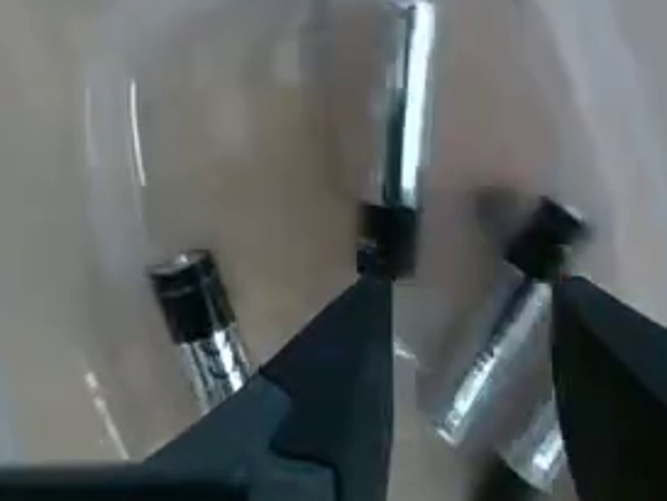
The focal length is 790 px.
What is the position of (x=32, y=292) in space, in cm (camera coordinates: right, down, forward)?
(-5.0, 0.7, 14.0)

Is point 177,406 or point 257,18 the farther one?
point 177,406

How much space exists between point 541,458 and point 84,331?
3.28 inches

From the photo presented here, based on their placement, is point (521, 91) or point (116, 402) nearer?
point (521, 91)

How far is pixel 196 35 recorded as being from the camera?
0.12 m

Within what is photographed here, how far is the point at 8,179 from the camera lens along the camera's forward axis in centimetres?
13.4

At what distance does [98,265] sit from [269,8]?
0.169 ft

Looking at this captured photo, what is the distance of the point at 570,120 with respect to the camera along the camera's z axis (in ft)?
0.41

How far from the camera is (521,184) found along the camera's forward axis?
0.13 metres

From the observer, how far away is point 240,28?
0.408ft

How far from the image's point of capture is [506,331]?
0.14 metres

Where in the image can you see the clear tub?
(3, 57)

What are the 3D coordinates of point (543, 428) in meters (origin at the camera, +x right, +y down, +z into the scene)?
(0.038, 0.032, 0.142)

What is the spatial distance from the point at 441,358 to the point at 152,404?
5.1cm

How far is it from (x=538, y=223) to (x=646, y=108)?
0.03 meters

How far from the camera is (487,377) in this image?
0.14m

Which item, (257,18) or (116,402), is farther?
(116,402)

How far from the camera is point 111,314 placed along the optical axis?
0.14 metres
